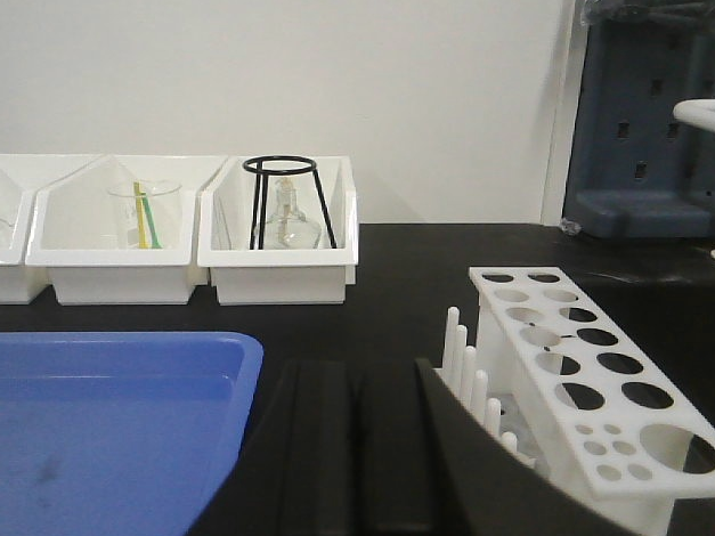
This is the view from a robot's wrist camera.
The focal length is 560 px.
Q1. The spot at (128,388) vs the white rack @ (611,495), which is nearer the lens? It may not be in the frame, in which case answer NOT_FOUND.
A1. Of the two, the spot at (128,388) and the white rack @ (611,495), the one nearest the camera is the white rack @ (611,495).

